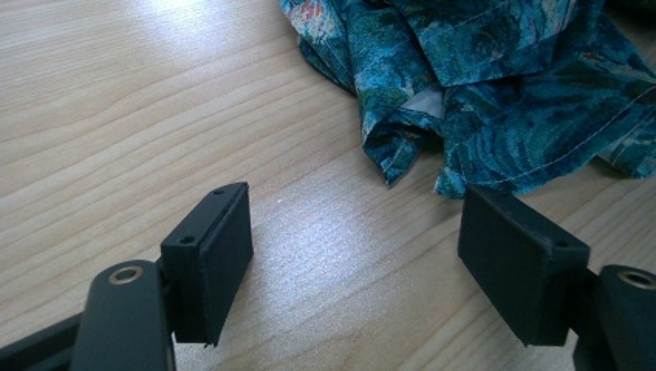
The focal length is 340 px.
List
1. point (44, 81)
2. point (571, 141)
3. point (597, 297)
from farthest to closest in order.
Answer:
1. point (44, 81)
2. point (571, 141)
3. point (597, 297)

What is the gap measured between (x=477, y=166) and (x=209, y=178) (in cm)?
9.3

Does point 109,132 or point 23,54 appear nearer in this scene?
point 109,132

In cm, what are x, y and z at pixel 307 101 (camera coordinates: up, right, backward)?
(3.6, -0.9, -14.3)

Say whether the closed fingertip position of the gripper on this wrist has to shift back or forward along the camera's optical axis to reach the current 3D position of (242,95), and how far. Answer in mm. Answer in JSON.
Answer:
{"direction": "forward", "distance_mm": 30}

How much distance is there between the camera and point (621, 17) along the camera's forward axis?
0.188 m

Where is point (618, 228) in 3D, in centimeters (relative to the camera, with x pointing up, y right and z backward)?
(-1.5, 10.3, -11.8)

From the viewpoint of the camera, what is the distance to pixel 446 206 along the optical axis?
0.119 m

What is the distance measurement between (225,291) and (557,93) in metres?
0.136

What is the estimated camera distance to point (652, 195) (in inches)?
4.94

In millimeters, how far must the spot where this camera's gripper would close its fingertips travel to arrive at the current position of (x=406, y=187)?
22

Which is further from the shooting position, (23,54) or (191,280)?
(23,54)

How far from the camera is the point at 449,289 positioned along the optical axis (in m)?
0.104

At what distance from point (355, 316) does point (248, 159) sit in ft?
0.220

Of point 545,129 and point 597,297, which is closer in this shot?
point 597,297

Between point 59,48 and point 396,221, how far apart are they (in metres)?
0.170

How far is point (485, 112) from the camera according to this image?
12.1cm

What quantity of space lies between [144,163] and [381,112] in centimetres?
8.8

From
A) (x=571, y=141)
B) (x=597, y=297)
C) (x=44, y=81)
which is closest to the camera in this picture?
(x=597, y=297)

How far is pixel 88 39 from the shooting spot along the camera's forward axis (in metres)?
0.158

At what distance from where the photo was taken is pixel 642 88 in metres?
0.124

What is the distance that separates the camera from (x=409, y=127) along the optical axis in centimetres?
12.2

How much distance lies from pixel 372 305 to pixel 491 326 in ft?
0.117

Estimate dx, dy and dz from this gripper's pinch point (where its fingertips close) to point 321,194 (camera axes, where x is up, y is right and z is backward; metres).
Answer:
(0.004, -0.012, -0.006)

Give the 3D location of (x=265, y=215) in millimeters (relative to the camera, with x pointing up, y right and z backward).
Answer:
(-10, -21, -115)

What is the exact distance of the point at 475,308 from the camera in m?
0.101

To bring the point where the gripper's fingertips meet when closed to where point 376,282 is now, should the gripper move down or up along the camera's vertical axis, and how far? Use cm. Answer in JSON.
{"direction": "down", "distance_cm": 2.3}
